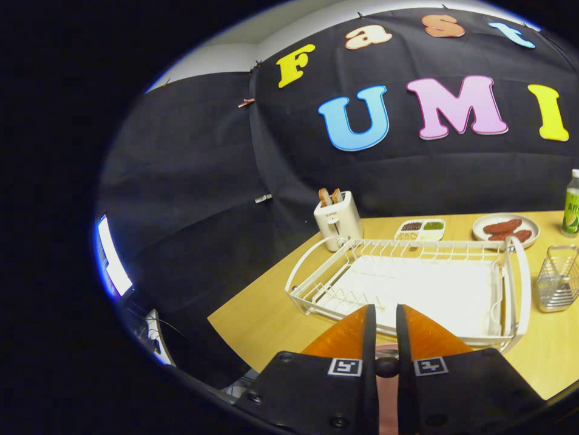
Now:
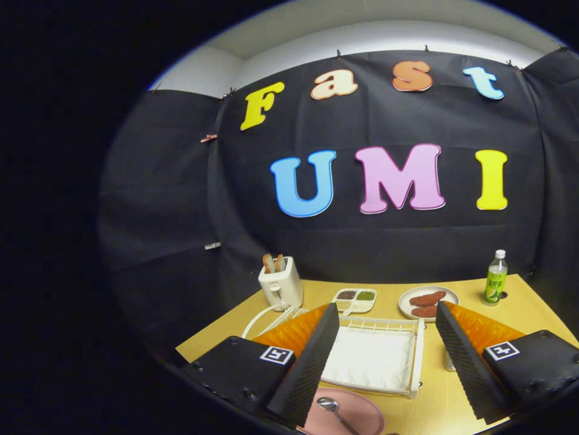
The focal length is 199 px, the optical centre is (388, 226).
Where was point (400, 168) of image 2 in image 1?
[456, 95]
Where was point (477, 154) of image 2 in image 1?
[530, 87]
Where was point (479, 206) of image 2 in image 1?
[542, 134]
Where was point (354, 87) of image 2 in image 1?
[388, 36]
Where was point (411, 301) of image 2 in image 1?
[485, 229]
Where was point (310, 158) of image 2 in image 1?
[359, 95]
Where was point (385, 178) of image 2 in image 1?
[442, 104]
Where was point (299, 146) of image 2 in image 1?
[345, 87]
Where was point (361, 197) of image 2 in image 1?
[419, 124]
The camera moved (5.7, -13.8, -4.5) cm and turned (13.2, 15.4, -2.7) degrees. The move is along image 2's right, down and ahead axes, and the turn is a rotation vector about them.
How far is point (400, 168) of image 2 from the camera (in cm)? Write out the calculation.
Match in image 1: (456, 95)
Lens distortion: too large to triangulate
Depth ≈ 76.2 cm
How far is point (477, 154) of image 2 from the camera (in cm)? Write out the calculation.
Match in image 1: (530, 87)
Lens distortion: too large to triangulate
Depth ≈ 74.0 cm
